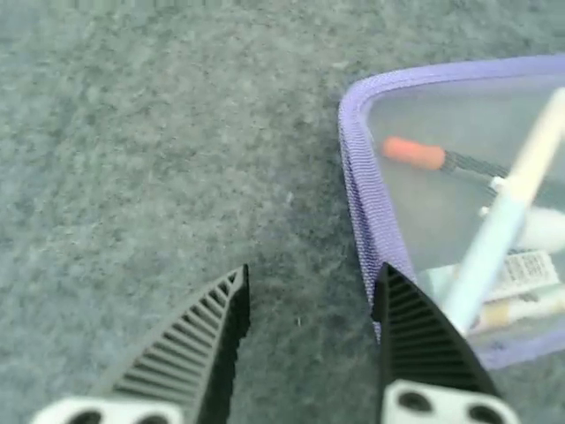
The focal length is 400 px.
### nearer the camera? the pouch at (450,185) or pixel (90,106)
Pixel (90,106) is nearer the lens.

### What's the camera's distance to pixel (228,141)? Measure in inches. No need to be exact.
About 6in from the camera.

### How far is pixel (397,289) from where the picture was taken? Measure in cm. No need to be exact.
I'd estimate 12cm.

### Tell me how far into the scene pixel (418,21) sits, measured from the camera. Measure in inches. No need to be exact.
About 8in from the camera.

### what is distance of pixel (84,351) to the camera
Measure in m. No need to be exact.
Somewhere near 0.13m.

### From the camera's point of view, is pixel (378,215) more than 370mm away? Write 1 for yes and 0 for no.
0

